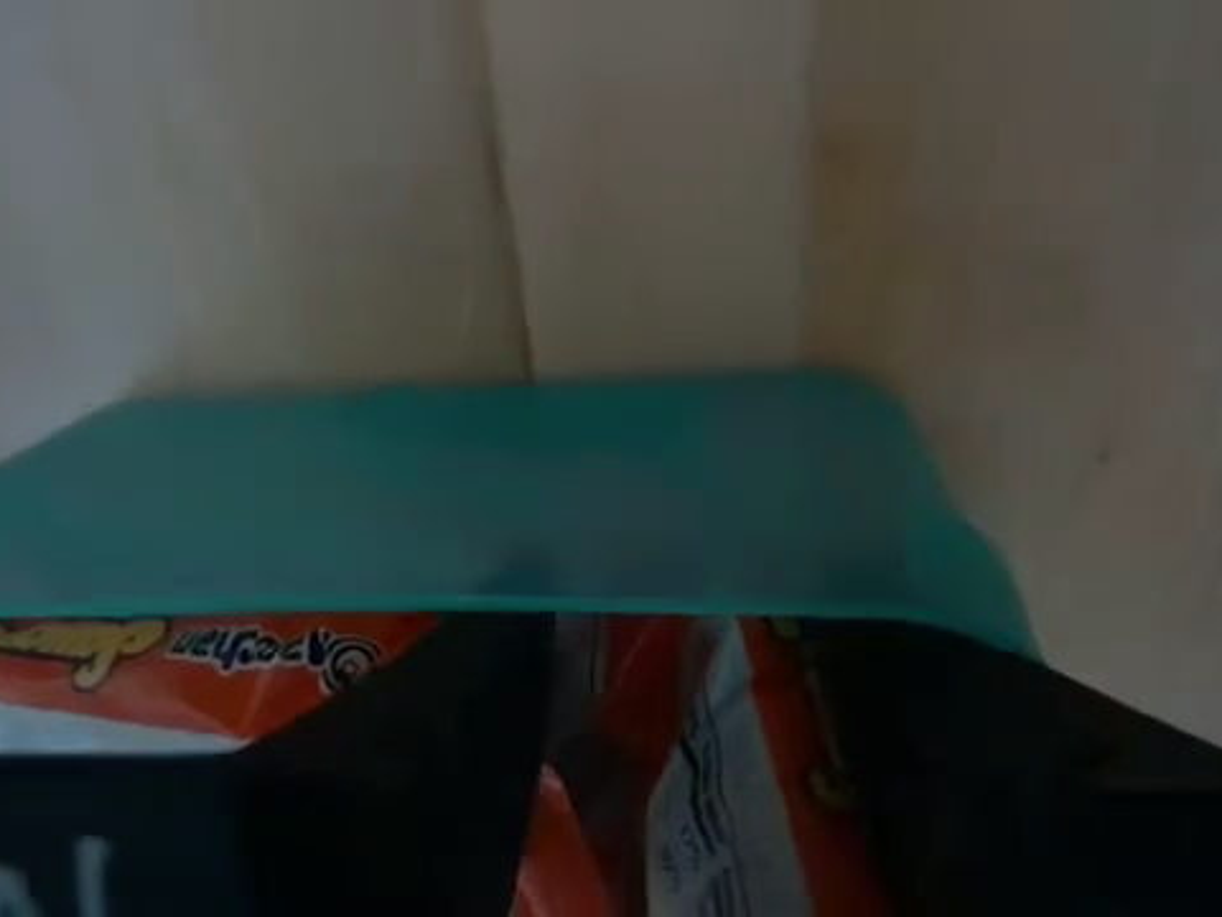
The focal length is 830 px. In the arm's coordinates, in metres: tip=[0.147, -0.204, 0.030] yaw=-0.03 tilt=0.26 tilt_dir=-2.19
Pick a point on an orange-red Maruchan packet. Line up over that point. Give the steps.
Orange-red Maruchan packet: pixel (64, 683)
Going straight down, the gripper lands at: (703, 610)
Gap right in the image ≈ -0.081 m
Gap up in the image ≈ -0.004 m
Image right, in the arm's axes = (cos(yaw), sin(yaw)) = (cos(-0.03), sin(-0.03)) = (1.000, -0.030)
Image up, in the arm's axes = (-sin(yaw), cos(yaw)) = (0.030, 1.000)
Move = gap right · image right + gap up · image up = -0.081 · (1.000, -0.030) + (-0.004) · (0.030, 1.000) = (-0.081, -0.002) m
New position = tip + move = (0.147, -0.204) + (-0.081, -0.002) = (0.066, -0.206) m
Length of the move = √((-0.081)² + (-0.002)²) = 0.081 m
Already lined up (within 0.02 m)? 0.081 ≥ 0.02, so no
